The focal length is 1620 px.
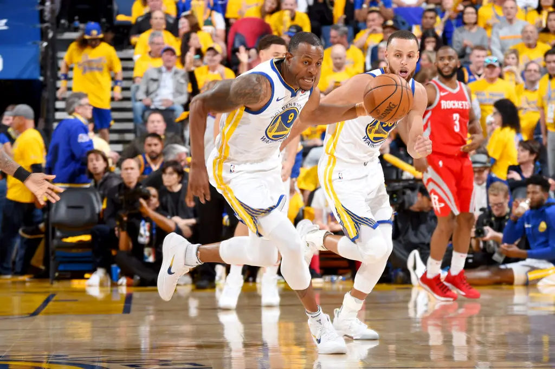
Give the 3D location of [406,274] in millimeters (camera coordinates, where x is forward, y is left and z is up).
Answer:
(20047, -1599, -1113)

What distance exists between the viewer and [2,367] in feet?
29.3

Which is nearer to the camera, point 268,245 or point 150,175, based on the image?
point 268,245

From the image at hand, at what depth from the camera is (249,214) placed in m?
10.5

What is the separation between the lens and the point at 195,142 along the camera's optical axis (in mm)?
9539

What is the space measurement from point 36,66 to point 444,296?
9.16 m

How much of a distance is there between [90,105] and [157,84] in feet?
8.41

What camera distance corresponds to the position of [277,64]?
33.5 ft

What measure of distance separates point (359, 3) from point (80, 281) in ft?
33.1

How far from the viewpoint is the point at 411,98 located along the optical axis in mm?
10617

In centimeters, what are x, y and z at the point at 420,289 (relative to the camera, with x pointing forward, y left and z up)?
(1859, -164, -120)

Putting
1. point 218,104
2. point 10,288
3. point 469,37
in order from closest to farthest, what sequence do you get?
point 218,104 < point 10,288 < point 469,37

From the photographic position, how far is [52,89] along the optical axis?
2347 cm

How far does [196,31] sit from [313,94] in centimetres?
1582

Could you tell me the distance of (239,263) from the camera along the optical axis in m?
11.3

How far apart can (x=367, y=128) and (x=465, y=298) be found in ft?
16.9

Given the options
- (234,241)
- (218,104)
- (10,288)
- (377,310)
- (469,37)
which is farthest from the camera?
(469,37)

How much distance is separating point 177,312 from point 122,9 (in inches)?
610

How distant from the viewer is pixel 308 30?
26.3 metres

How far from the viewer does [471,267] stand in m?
20.0

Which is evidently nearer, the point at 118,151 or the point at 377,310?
the point at 377,310

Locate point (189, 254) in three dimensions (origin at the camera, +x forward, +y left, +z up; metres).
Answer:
(12.02, 0.65, -0.52)

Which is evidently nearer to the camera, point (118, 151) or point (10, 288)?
point (10, 288)
